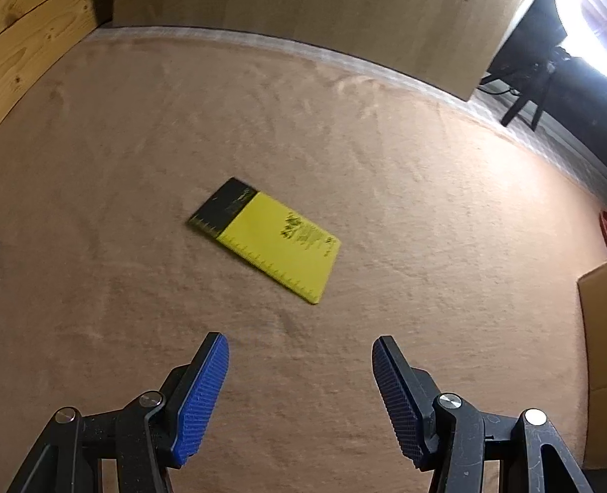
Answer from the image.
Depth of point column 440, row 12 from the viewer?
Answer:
~12.1 in
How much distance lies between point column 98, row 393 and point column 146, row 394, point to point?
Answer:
~4.8 in
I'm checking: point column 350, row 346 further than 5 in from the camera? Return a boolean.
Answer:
True
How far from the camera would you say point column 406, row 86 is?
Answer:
~15.3 in
